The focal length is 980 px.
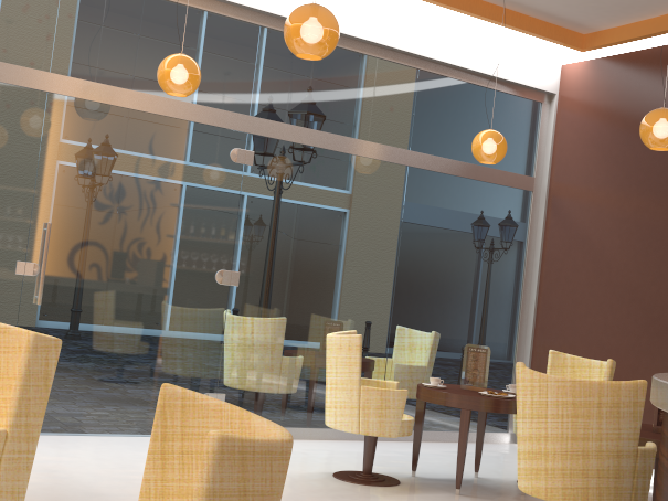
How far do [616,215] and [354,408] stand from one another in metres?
3.63

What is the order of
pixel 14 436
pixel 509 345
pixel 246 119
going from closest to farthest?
1. pixel 14 436
2. pixel 246 119
3. pixel 509 345

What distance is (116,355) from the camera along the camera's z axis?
7.51 m

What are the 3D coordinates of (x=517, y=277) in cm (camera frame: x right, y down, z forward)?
(181, 27, 962)

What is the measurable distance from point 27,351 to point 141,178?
13.9 feet

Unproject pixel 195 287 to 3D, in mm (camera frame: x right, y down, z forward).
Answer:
(-1100, 295, 7840)

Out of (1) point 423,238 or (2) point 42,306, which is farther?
(1) point 423,238

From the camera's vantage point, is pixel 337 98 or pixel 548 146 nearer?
pixel 337 98

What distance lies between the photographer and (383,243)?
879cm

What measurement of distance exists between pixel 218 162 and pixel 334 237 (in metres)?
1.26

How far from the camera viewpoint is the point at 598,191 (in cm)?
913

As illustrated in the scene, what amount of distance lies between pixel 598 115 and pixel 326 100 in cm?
271

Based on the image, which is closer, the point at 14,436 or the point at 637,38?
the point at 14,436

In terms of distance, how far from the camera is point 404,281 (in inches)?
351

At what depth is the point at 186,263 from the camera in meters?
7.79

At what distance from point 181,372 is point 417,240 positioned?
254 cm

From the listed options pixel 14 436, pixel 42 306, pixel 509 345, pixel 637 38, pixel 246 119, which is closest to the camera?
pixel 14 436

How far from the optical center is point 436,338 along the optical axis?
9116 mm

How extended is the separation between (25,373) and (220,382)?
4.56 m

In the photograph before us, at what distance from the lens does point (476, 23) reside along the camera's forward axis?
29.4 ft

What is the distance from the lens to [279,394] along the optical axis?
27.1ft

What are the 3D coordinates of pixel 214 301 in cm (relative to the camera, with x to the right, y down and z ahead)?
(-96, 41, 793)

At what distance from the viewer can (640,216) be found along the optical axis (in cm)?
866
